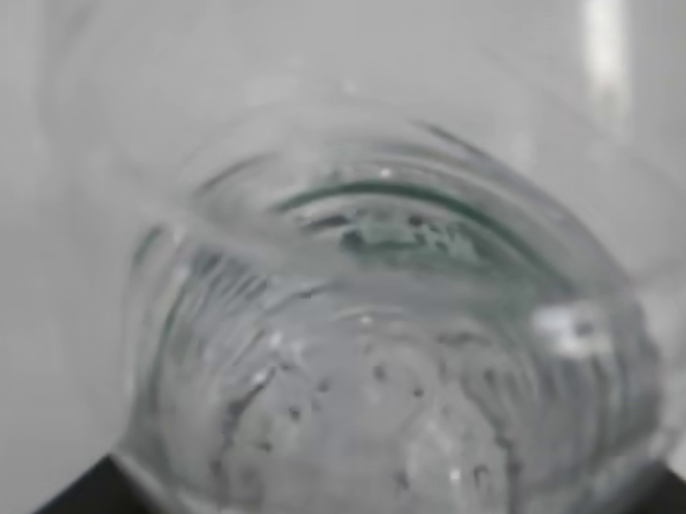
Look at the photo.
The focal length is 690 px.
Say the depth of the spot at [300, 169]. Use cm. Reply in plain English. The distance from the camera to the spot at [300, 169] is 24.7 cm.
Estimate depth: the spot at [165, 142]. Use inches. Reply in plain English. The camera is separated from the spot at [165, 142] by 10.1 in.
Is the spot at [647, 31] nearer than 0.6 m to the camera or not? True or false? True.
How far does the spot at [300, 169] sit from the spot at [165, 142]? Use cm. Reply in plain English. The direct distance between the spot at [165, 142] and the spot at [300, 169] works out to 5.2 cm.
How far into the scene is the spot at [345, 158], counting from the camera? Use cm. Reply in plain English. The z-distance from the camera to the spot at [345, 158] is 25.0 cm.
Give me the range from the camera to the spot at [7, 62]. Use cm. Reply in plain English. The spot at [7, 62] appears at a camera distance of 28.3 cm.
